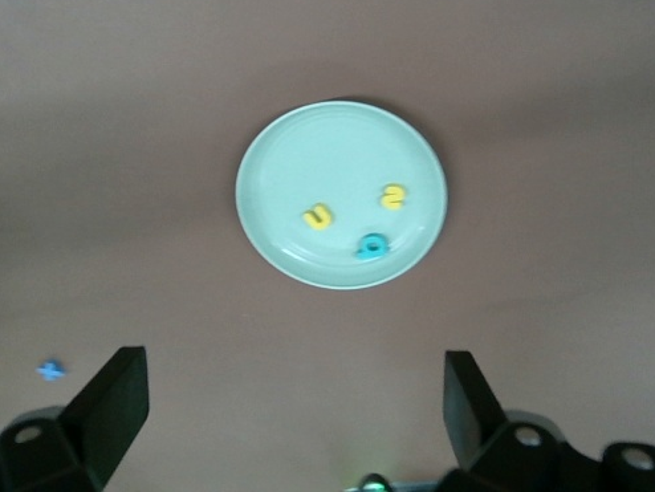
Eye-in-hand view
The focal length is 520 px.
**Question:** Is the blue plate at (x=341, y=186) left or right of the gripper, and by how much? (in inches)
**Answer:** right by 0.8

**Question:** Distance from the jaw tips to the blue plate at (x=341, y=186) along the approach axis? (in inches) Leave out the unit.
**Answer:** 13.4

**Question:** My hand camera: how far up or down to the blue plate at (x=341, y=186) from my aim? (in inches)
**Answer:** up by 0.4

